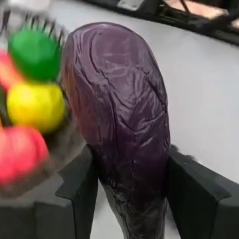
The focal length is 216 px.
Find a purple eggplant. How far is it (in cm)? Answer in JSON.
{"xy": [121, 113], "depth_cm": 7.9}
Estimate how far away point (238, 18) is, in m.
0.465
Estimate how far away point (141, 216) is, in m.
0.099
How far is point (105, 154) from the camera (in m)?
0.087
